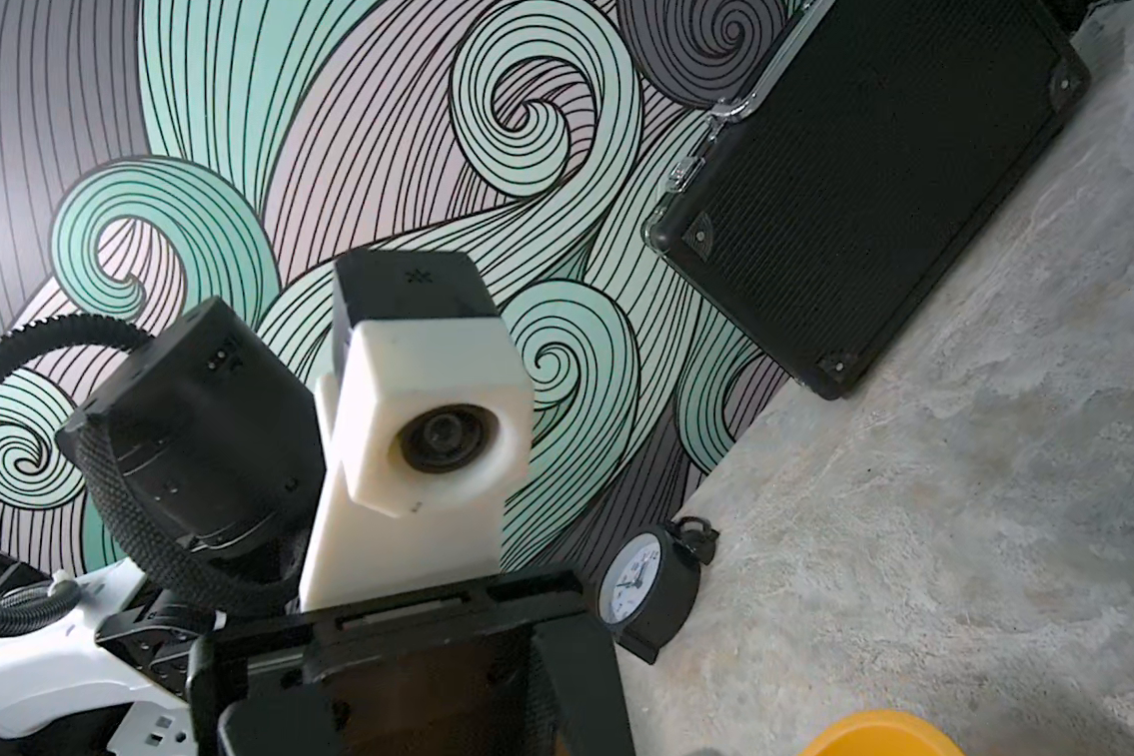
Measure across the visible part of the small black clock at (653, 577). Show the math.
Real span ≈ 8.2 cm
Endpoints: (617, 555), (693, 602)
Span in pixels = √((693 − 617)² + (602 − 555)²) = 89 px
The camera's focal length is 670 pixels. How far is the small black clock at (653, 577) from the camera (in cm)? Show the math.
Depth = focal length × real span / span in pixels = 670 × 8.2 / 89 = 61.7 cm
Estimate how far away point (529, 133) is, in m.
0.58
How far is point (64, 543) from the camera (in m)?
0.62
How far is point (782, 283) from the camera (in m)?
0.51
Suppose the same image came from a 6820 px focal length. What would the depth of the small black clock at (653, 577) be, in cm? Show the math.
Depth = focal length × real span / span in pixels = 6820 × 8.2 / 89 = 628.4 cm
